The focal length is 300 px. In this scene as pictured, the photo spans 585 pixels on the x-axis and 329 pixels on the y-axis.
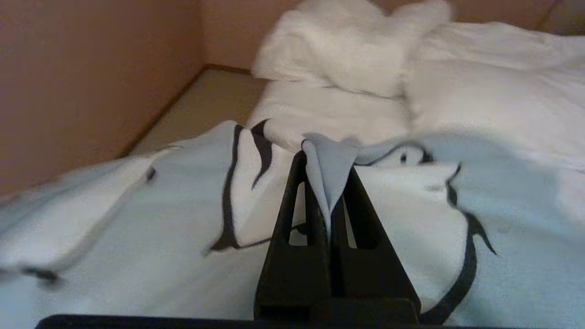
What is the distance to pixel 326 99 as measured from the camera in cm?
102.6

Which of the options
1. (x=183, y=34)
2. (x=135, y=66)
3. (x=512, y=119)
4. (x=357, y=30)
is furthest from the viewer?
(x=183, y=34)

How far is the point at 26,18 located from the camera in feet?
2.974

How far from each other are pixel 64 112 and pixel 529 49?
1.790 metres

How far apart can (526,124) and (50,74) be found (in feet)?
4.893

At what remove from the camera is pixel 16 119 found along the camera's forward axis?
91.4 centimetres

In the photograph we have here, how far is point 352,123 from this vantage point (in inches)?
36.65

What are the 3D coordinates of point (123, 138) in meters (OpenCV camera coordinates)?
(-0.832, -0.155, 1.456)

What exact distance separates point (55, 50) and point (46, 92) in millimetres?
148

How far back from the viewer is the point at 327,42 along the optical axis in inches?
35.67

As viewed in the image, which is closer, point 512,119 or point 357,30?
point 512,119

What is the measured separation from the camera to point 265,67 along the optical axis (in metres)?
1.054

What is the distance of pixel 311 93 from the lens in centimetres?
103.6

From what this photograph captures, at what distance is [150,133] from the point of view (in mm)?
1683

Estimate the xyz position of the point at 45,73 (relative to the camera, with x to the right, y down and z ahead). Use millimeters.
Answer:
(-832, -323, 993)

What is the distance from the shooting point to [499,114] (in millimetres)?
806

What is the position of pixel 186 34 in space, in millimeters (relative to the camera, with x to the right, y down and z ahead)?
(-674, -856, 1875)

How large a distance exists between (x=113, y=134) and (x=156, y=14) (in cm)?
67.7

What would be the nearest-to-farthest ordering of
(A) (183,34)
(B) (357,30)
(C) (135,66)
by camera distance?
1. (B) (357,30)
2. (C) (135,66)
3. (A) (183,34)

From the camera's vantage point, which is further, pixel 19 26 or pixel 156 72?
pixel 156 72

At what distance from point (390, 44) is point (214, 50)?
163.2cm

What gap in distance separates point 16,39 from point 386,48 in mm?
1123
